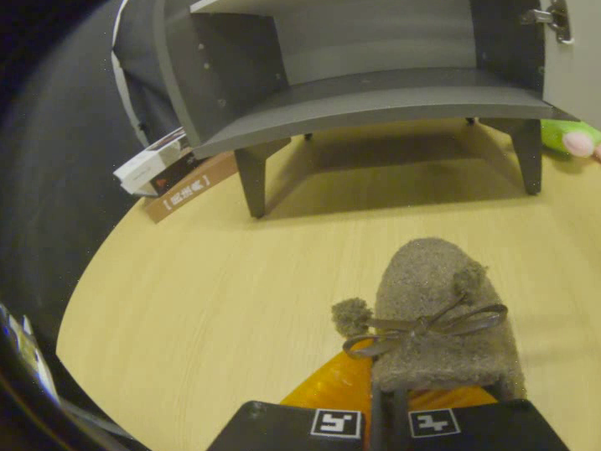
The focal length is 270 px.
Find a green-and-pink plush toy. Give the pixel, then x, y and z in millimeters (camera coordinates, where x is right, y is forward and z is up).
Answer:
(579, 141), at (314, 182, 128)

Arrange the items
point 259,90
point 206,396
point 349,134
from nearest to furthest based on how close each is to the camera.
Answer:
point 206,396 → point 259,90 → point 349,134

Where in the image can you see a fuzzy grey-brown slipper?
[436, 320]

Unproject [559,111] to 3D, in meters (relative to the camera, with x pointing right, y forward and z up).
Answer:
(0.181, 0.118, 0.107)

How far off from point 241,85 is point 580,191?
1.463 ft

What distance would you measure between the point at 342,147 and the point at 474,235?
0.971 ft

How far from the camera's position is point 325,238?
0.265 meters

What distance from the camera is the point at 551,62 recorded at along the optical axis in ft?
0.324

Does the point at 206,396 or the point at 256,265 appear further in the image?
the point at 256,265

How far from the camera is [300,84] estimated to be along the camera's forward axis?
0.419 metres

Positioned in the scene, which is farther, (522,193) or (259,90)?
(259,90)

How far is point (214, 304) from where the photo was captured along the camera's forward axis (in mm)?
243

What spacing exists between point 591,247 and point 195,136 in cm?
38.9

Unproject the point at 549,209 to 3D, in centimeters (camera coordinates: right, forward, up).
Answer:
(23.8, 18.6, 2.2)

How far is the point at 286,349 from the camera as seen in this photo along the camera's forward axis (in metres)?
0.179

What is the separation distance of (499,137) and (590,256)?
11.38 inches

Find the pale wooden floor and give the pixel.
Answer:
(207, 295)

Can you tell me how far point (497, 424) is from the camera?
0.042 meters

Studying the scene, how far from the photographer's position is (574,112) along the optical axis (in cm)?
9.8

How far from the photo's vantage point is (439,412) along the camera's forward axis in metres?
0.057

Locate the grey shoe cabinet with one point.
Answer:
(374, 101)
